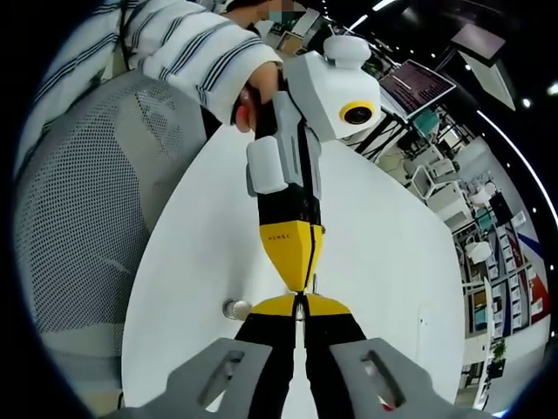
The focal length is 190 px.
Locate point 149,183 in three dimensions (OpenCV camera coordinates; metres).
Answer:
(-0.193, -0.041, 0.195)

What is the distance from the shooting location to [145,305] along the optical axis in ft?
0.46

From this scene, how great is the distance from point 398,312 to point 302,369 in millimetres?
246

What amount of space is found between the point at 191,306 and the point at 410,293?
451 mm

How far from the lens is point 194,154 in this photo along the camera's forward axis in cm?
27.4

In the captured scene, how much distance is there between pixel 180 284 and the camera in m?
0.18

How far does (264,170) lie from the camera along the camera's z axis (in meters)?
0.10

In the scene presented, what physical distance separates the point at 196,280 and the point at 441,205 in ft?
12.07

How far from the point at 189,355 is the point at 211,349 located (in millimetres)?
168

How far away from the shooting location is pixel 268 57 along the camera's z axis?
0.10 meters

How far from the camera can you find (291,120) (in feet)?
0.36

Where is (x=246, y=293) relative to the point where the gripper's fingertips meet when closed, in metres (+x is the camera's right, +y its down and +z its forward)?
(-0.059, 0.037, 0.083)

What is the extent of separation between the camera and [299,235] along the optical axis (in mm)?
99

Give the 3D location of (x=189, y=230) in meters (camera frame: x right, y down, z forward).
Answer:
(-0.130, 0.021, 0.212)

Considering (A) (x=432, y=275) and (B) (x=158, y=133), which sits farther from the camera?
(A) (x=432, y=275)

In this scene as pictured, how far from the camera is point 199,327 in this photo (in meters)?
0.16

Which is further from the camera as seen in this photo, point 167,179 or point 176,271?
point 167,179

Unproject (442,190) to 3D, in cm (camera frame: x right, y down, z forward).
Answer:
(282.6, -42.5, 256.4)

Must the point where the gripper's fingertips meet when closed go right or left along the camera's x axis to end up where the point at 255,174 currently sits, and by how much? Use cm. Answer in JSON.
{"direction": "left", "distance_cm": 2.3}

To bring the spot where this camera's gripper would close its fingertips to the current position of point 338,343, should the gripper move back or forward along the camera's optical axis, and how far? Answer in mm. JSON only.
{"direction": "back", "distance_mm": 70}

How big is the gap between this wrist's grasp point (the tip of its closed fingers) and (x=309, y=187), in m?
0.08

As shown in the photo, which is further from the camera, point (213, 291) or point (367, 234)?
point (367, 234)

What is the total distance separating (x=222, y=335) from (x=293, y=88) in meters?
0.25

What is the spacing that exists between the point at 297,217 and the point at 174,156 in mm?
240

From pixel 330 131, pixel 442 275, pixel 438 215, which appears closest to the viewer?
pixel 330 131

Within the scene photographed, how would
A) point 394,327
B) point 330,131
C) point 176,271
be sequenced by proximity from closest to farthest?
1. point 330,131
2. point 176,271
3. point 394,327

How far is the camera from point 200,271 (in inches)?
7.73
